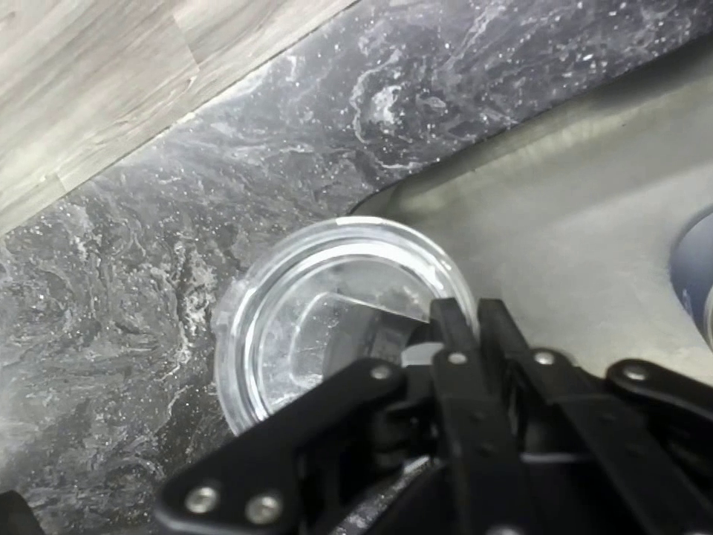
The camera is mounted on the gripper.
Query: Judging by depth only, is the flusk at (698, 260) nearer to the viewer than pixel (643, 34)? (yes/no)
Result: no
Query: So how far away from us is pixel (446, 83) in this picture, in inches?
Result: approximately 10.0 in
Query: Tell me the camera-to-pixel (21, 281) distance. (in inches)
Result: approximately 15.5 in
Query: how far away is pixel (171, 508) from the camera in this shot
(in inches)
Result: approximately 3.2 in
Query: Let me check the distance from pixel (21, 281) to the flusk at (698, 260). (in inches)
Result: approximately 17.6 in
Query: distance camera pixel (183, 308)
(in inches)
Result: approximately 13.7 in
